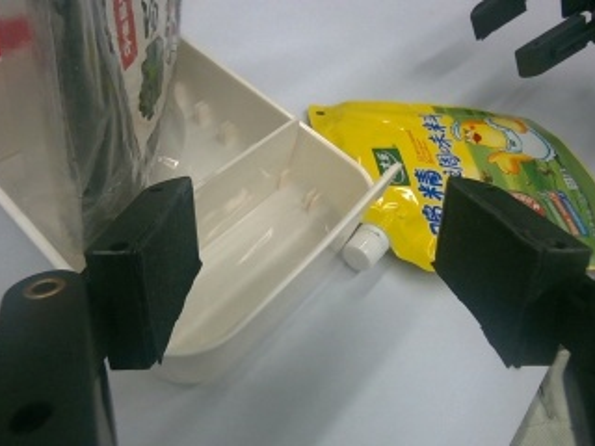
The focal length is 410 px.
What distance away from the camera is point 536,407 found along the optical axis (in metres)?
0.226

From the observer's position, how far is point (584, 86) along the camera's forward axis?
40.2cm

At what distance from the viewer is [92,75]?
11.1cm

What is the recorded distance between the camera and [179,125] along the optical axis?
0.901ft

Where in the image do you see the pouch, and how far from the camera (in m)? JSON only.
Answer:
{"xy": [475, 158], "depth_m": 0.288}

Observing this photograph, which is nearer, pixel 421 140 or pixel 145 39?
pixel 145 39

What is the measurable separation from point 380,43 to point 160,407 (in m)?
0.353

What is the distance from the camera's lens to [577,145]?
346 mm

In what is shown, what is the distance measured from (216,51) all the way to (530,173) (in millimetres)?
260

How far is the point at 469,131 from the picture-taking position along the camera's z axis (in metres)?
0.300

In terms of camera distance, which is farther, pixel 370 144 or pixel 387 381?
pixel 370 144

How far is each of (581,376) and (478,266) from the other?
2.9 cm

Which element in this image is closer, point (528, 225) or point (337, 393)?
point (528, 225)

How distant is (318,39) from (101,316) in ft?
1.155

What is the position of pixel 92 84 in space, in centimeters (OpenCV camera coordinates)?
(-5.8, -3.9, 11.2)

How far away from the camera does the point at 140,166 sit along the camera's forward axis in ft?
0.540

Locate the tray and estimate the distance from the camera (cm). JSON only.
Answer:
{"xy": [272, 214], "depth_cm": 24.8}

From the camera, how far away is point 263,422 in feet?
0.611

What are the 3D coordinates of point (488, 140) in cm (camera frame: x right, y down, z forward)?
(14.0, -6.1, 29.7)
